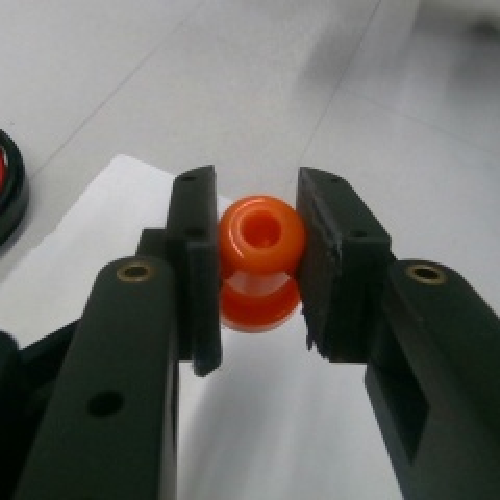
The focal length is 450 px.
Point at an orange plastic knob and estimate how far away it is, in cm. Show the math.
Location: (259, 223)
Endpoints: (262, 196), (262, 330)
Span in the image = 330 - 196 = 134 px
True span: about 3.0 cm
Depth = focal length * true span / span in the image = 450 * 3.0 / 134 = 10.1 cm
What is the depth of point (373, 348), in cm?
8.1
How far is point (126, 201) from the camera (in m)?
0.178
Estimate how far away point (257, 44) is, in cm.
24.7
